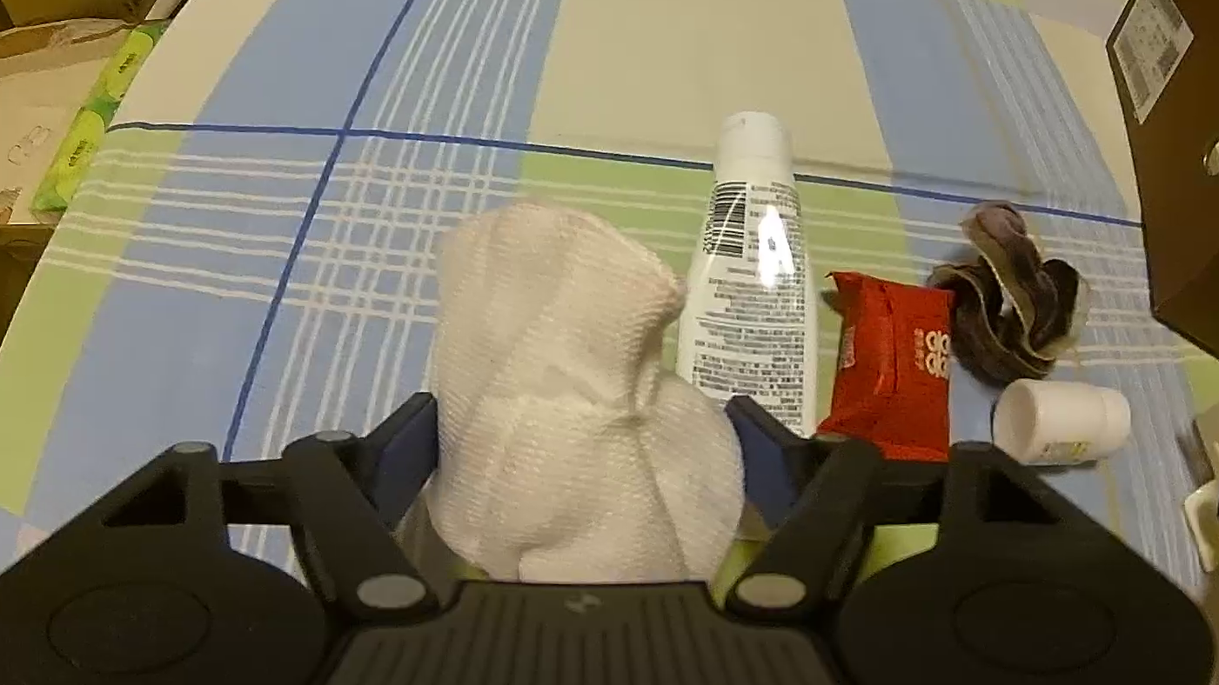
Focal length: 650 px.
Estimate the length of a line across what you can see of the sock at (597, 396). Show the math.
True size ≈ 6.2 cm
Endpoints: (431, 384), (720, 405)
Size in the image = √((720 - 431)² + (405 - 384)²) = 290 px
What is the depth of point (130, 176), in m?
0.224
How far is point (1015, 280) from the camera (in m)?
0.161
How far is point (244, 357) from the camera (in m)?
0.184
